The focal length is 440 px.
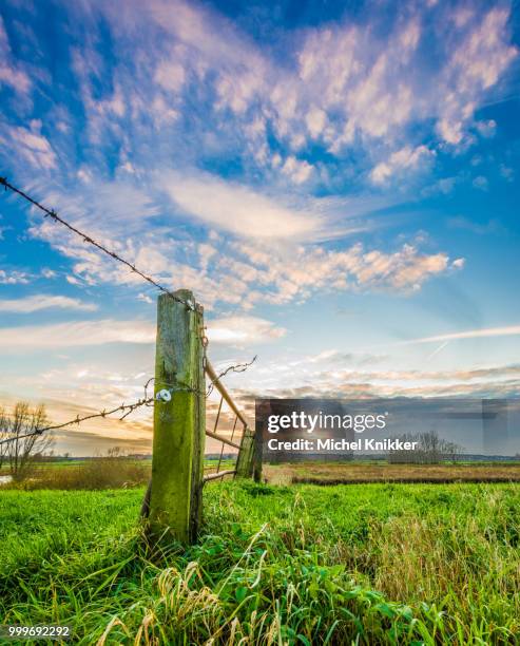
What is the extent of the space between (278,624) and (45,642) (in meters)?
1.22

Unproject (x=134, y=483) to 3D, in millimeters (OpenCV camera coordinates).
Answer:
(-3381, 4333, 11953)

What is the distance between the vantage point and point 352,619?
2285 mm

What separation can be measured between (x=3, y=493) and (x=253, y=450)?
5613mm

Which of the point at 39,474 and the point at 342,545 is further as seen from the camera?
the point at 39,474

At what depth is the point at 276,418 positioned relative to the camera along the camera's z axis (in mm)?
17250

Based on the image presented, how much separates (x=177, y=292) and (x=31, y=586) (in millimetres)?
2245

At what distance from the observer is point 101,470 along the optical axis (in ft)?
42.4

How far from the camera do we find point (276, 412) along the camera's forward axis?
23.4 m

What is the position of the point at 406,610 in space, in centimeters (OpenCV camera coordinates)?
(77, 150, 232)

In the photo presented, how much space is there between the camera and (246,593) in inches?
94.0

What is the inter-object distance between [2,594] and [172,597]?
59.7 inches

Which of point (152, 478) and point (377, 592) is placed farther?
point (152, 478)

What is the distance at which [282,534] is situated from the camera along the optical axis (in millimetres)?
3715

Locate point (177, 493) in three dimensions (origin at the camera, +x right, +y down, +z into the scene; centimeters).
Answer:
(-60, 124, 323)

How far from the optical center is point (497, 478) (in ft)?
52.1

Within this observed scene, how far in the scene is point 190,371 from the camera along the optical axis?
3420 millimetres

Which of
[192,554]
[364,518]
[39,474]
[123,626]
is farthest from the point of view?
[39,474]

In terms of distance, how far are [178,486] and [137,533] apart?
421mm

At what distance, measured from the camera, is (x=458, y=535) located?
4.41 m

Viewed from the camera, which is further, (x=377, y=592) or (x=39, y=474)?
(x=39, y=474)

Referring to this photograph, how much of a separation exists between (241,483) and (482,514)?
3.69 meters

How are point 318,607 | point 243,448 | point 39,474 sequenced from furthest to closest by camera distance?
1. point 39,474
2. point 243,448
3. point 318,607
